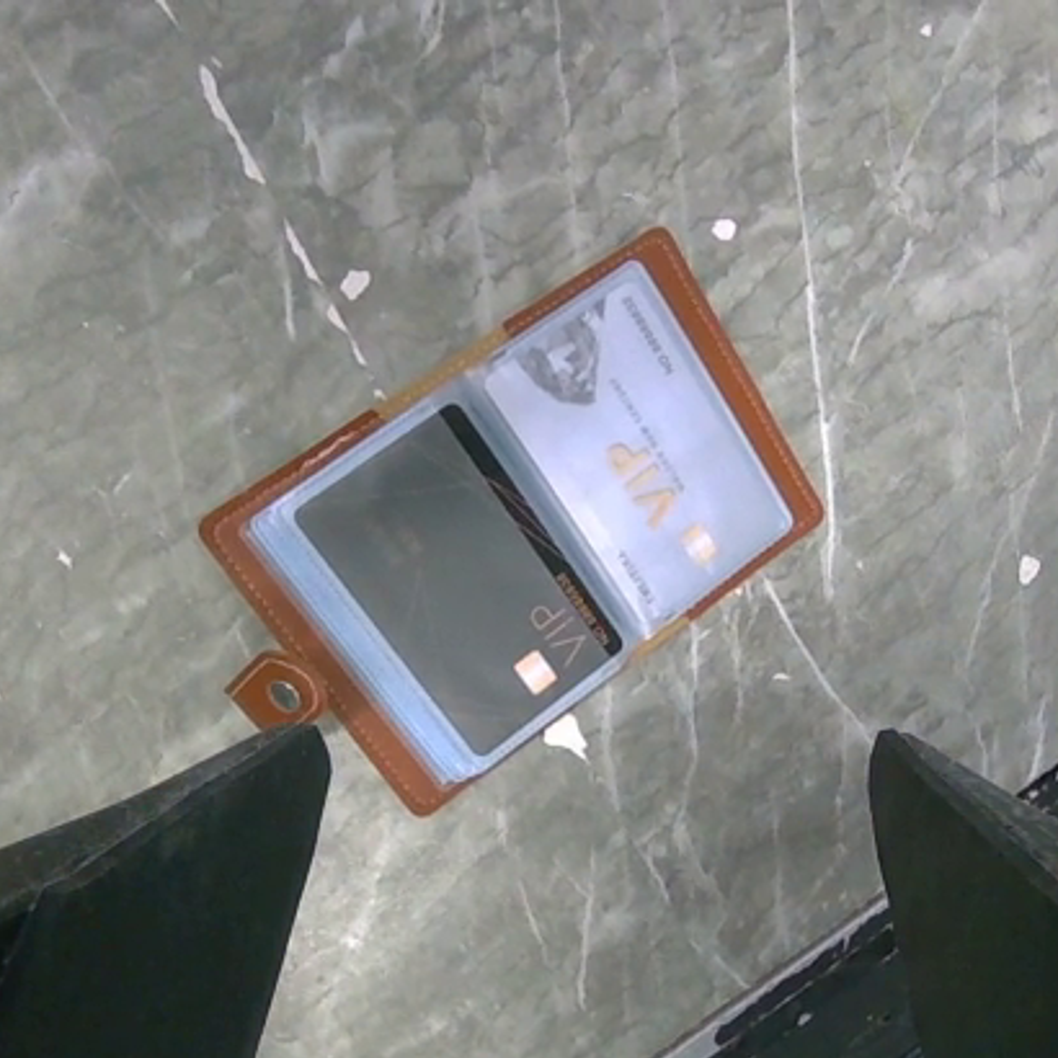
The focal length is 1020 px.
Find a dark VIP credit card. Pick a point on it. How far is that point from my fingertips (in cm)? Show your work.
Where the fingertips would meet: pixel (643, 753), depth: about 14.9 cm
Dark VIP credit card: pixel (427, 535), depth: about 27.6 cm
Ahead = object depth - fingertip depth = 27.6 - 14.9 = 12.7 cm
Right of the fingertips: about -5.8 cm
Down from the fingertips: about -4.3 cm
Total distance = sqrt(ahead^2 + right^2 + down^2) = sqrt(12.7^2 + (-5.8)^2 + (-4.3)^2) = 14.6 cm
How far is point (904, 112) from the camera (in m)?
0.323
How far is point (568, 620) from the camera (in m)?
0.292
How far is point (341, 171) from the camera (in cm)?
27.1
